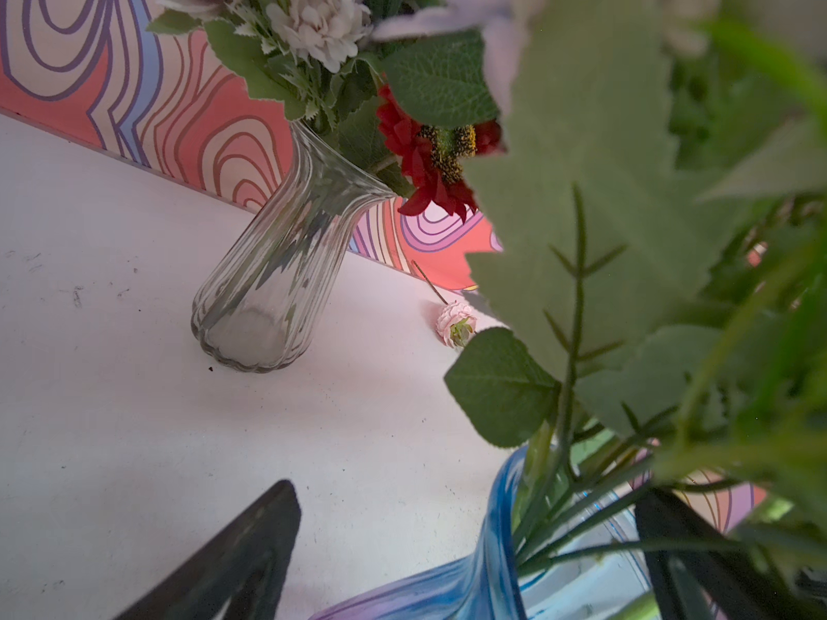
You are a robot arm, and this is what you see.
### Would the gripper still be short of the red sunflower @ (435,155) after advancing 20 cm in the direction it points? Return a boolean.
False

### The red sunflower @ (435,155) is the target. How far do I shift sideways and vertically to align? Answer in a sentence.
Jog 1.6 cm left and 7.0 cm up.

